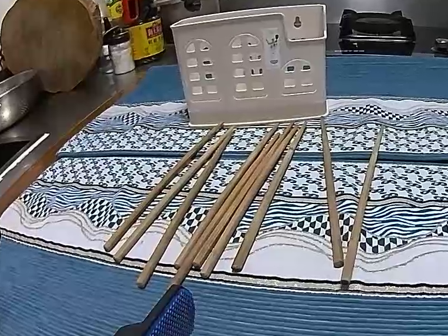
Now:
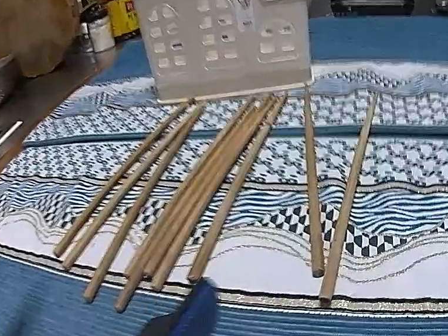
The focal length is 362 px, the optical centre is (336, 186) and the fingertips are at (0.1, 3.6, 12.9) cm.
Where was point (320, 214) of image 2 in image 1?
[338, 221]
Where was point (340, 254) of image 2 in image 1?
[355, 251]
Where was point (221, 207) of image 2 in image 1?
[257, 215]
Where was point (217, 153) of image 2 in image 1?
[249, 172]
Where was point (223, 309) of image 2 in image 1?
[260, 291]
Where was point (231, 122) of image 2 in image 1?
[259, 146]
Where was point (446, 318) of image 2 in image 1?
[438, 298]
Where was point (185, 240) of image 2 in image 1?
[227, 239]
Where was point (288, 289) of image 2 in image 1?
[315, 276]
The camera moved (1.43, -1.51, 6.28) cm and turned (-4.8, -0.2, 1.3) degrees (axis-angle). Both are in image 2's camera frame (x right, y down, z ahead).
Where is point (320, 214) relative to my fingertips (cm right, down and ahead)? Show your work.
Same point in image 1: (338, 221)
Lens distortion: small
Corrected for the turn = (338, 221) rotated by (4.8, 0.2, -1.3) degrees = (340, 190)
Disparity in y = 190 − 214 = -24 px
Pixels from centre = 190 − 186 = 4 px
Depth = (focal length × move down − pixels from centre × move ahead) ÷ disparity = (362 × (-1.51) − 4 × 6.28) ÷ (-24) = (-546.62 − 25.12) ÷ (-24) = -571.74 ÷ (-24) = 23.8 cm
Right of the camera = (x − centre x) × depth ÷ focal length = (320 − 336) × 23.8 ÷ 362 = -1.1 cm
Down from the camera = (y − centre y) × depth ÷ focal length = (214 − 186) × 23.8 ÷ 362 = 1.8 cm
From the fingertips = (right, down, depth) − fingertips = (-1.1, 1.8, 23.8) − (0.1, 3.6, 12.9) = (-1.2, -1.8, 10.9) cm
Between the fingers? no
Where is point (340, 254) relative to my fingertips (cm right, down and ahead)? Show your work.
Same point in image 1: (355, 251)
Lens distortion: small
Corrected for the turn = (355, 251) rotated by (4.8, 0.2, -1.3) degrees = (357, 220)
Disparity in y = 220 − 254 = -34 px
Pixels from centre = 220 − 186 = 34 px
Depth = (focal length × move down − pixels from centre × move ahead) ÷ disparity = (362 × (-1.51) − 34 × 6.28) ÷ (-34) = (-546.62 − 213.52) ÷ (-34) = -760.14 ÷ (-34) = 22.4 cm
Right of the camera = (x − centre x) × depth ÷ focal length = (340 − 336) × 22.4 ÷ 362 = 0.2 cm
Down from the camera = (y − centre y) × depth ÷ focal length = (254 − 186) × 22.4 ÷ 362 = 4.2 cm
From the fingertips = (right, down, depth) − fingertips = (0.2, 4.2, 22.4) − (0.1, 3.6, 12.9) = (0.1, 0.6, 9.5) cm
Between the fingers? no
